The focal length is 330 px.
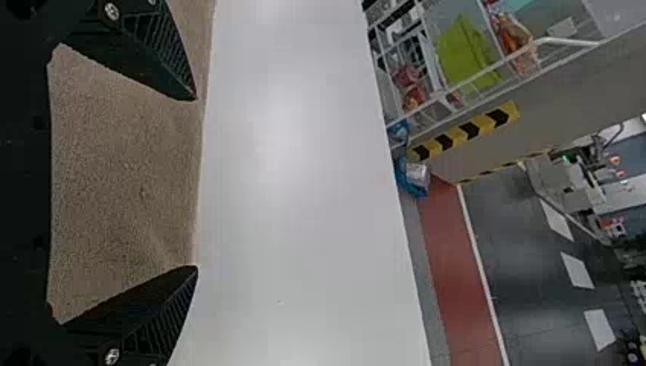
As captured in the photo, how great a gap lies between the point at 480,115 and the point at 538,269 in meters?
3.00

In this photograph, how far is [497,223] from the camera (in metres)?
3.62

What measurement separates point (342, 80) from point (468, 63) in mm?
1277

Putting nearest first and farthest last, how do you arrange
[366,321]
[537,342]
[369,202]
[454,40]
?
[366,321] < [369,202] < [454,40] < [537,342]

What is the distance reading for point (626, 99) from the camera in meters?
2.02

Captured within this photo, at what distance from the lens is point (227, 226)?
0.32 metres

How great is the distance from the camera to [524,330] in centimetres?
304.3

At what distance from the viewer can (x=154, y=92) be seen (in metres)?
0.31

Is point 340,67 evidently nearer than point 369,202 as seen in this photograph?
No

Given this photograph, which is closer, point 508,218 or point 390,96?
point 390,96

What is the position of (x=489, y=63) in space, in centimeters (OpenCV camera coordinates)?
(77.6, -56.7, 157.6)

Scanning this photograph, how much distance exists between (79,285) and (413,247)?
2.09 metres

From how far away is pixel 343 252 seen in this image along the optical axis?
1.373 ft

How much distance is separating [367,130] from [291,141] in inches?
7.55

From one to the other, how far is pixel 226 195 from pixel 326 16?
1.490 ft

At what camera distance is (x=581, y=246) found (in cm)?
726.3

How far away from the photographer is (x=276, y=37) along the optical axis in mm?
488

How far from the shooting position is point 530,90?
2004mm

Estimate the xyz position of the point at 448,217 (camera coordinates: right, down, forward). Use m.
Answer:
(0.997, 0.294, 2.730)

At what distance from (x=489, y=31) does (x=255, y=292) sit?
1747 mm

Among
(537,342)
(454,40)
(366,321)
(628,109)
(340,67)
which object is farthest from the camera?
(537,342)

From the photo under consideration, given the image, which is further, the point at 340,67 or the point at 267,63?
the point at 340,67

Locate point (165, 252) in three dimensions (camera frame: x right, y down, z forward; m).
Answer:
(-0.129, 0.056, 0.261)
